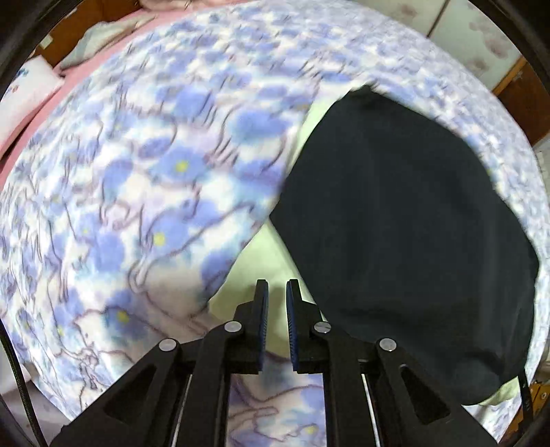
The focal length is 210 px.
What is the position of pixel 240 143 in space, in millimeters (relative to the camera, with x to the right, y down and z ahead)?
(-26, -70, 153)

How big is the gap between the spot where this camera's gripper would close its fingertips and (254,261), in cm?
2.0

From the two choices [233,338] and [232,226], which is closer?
[233,338]

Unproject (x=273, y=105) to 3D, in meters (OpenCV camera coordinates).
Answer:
(0.000, -0.115, 0.166)

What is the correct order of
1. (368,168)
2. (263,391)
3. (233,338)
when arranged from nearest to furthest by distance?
(233,338) < (263,391) < (368,168)

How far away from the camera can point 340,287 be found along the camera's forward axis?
128 millimetres

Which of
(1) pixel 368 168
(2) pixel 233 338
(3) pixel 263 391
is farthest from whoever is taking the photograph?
(1) pixel 368 168

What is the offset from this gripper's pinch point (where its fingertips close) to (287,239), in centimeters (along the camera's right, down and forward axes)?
(0.9, -3.1, 0.8)

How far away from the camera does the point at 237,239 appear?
0.439 feet

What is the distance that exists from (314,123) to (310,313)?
0.505 feet

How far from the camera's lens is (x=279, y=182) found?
0.15 metres

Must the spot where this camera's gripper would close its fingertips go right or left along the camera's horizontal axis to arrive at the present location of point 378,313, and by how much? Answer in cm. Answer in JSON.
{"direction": "right", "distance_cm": 6.9}

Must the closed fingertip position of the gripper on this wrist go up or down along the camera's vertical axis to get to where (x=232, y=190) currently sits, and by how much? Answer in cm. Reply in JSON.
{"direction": "up", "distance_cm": 6.4}

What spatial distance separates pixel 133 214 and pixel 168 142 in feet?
0.21

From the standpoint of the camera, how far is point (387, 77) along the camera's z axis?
213 millimetres

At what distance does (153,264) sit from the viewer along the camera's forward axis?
121mm

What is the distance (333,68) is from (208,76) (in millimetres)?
153

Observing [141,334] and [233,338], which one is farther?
[141,334]

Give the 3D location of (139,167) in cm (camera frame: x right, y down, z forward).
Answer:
(-10.7, -5.2, 13.8)

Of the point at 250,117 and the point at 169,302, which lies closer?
the point at 169,302

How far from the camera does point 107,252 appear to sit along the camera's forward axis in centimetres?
11.7

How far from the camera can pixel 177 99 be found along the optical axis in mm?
159

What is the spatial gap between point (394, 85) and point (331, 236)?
0.851 feet

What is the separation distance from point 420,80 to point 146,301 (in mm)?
492

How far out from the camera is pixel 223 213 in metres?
0.14

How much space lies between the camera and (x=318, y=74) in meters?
0.19

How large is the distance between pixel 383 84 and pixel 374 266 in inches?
9.71
